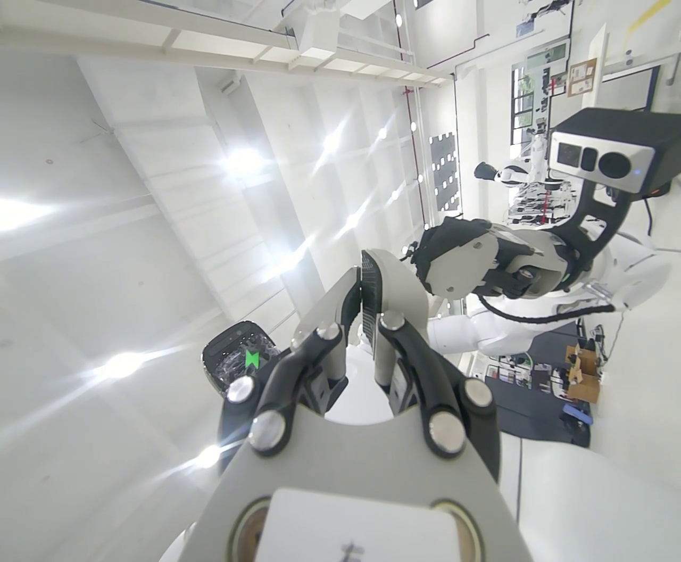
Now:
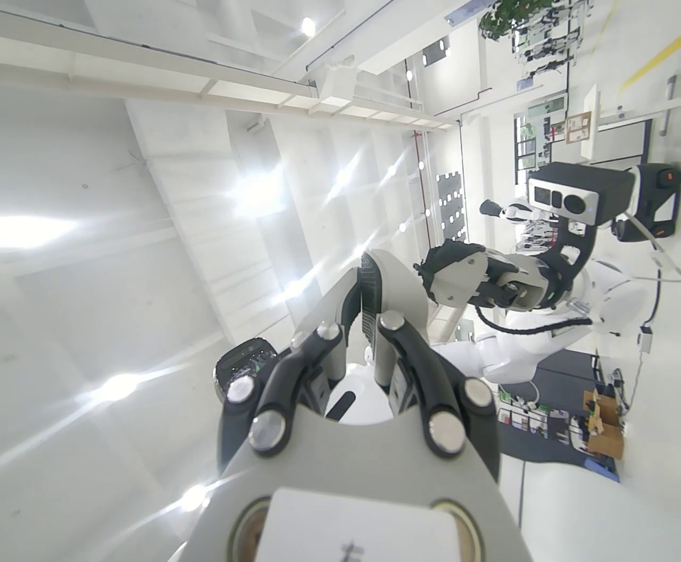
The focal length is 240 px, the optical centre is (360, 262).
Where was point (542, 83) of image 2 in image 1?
[544, 27]
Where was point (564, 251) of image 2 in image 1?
[584, 224]
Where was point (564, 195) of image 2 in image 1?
[601, 152]
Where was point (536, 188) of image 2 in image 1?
[561, 145]
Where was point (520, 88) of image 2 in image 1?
[520, 33]
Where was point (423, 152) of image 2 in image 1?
[415, 111]
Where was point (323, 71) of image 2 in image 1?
[302, 16]
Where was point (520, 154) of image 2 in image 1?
[517, 111]
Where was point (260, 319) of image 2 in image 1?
[257, 293]
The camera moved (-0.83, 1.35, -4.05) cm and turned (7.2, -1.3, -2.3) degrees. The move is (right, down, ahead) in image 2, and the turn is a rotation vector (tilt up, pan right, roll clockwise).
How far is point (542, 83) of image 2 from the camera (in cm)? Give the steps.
Match in image 1: (544, 27)
Lens distortion: small
Without the rotation = (544, 27) rotated by (-7.2, 1.3, 2.3) degrees = (541, 83)
Shift in x = 541 - 542 = -1 px, too small to triangulate
Estimated depth ≈ 500.6 cm
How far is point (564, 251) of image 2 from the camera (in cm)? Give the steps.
Match in image 1: (584, 224)
Lens distortion: small
Without the rotation = (584, 224) rotated by (-7.2, 1.3, 2.3) degrees = (593, 263)
Shift in x = 593 - 564 = 29 px
Pixels from centre = 593 - 360 = 233 px
Depth = (focal length * move right - pixels from centre * move ahead) / shift = (240 * (-0.83) - 233 * (-4.05)) / 29 = (-199.2 - (-943.65)) / 29 = 744.45 / 29 = 25.7 cm
